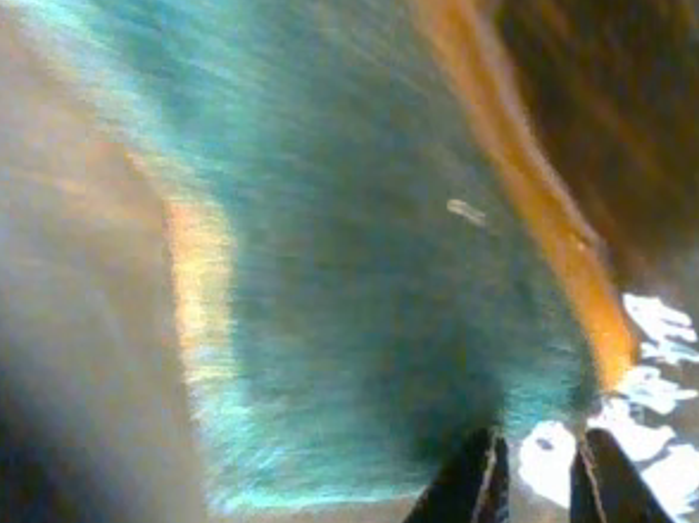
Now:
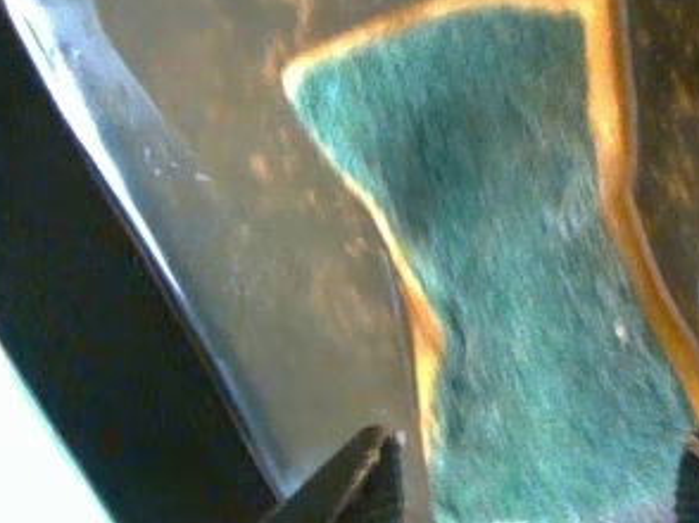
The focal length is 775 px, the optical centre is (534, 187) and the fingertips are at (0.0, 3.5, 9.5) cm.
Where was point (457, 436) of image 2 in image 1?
[244, 379]
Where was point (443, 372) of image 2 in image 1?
[216, 288]
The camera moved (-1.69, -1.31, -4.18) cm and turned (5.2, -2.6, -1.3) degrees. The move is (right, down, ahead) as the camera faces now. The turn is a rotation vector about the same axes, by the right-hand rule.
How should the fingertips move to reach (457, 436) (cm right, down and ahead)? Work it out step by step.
Same point in image 1: (244, 379)
Lens distortion: small
With the camera's turn undone = (244, 379) rotated by (-5.2, 2.6, 1.3) degrees = (271, 445)
Parallax in x = 271 − 457 = -186 px
Pixels from centre = 271 − 534 = -263 px
Depth = (focal length × move right − pixels from centre × move ahead) / parallax = (775 × (-1.69) − (-263) × (-4.18)) / (-186) = (-1309.75 − 1099.34) / (-186) = -2409.09 / (-186) = 13.0 cm
Right of the camera = (x − centre x) × depth / focal length = (457 − 534) × 13.0 / 775 = -1.3 cm
Down from the camera = (y − centre y) × depth / focal length = (436 − 187) × 13.0 / 775 = 4.2 cm
From the fingertips = (right, down, depth) − fingertips = (-1.3, 4.2, 13.0) − (0.0, 3.5, 9.5) = (-1.3, 0.7, 3.5) cm
Between the fingers? no
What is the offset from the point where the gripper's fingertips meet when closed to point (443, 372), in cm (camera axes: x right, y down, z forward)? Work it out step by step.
Same point in image 1: (216, 288)
Lens distortion: small
With the camera's turn undone = (216, 288) rotated by (-5.2, 2.6, 1.3) degrees = (249, 351)
Parallax in x = 249 − 443 = -194 px
Pixels from centre = 249 − 534 = -285 px
Depth = (focal length × move right − pixels from centre × move ahead) / parallax = (775 × (-1.69) − (-285) × (-4.18)) / (-194) = (-1309.75 − 1191.3) / (-194) = -2501.05 / (-194) = 12.9 cm
Right of the camera = (x − centre x) × depth / focal length = (443 − 534) × 12.9 / 775 = -1.5 cm
Down from the camera = (y − centre y) × depth / focal length = (372 − 187) × 12.9 / 775 = 3.1 cm
From the fingertips = (right, down, depth) − fingertips = (-1.5, 3.1, 12.9) − (0.0, 3.5, 9.5) = (-1.5, -0.4, 3.4) cm
Between the fingers? no
